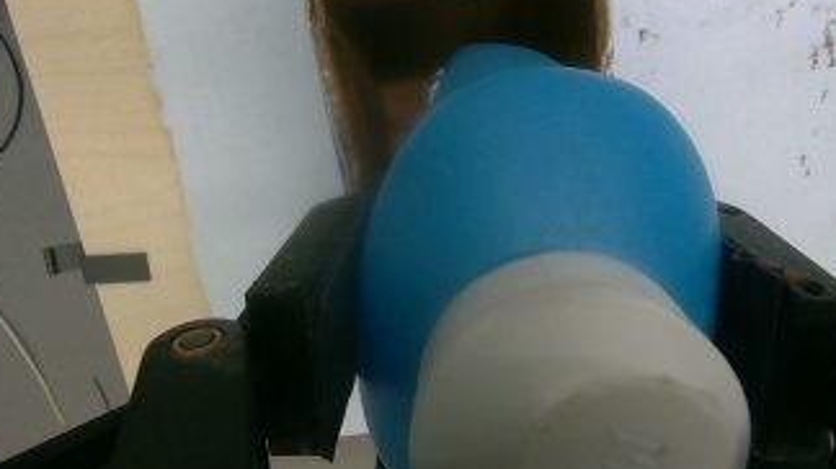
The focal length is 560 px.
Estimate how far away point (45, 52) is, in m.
0.358
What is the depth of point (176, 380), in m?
0.063
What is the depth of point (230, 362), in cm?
6.6
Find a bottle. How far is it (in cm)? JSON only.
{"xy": [527, 197], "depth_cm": 7.6}
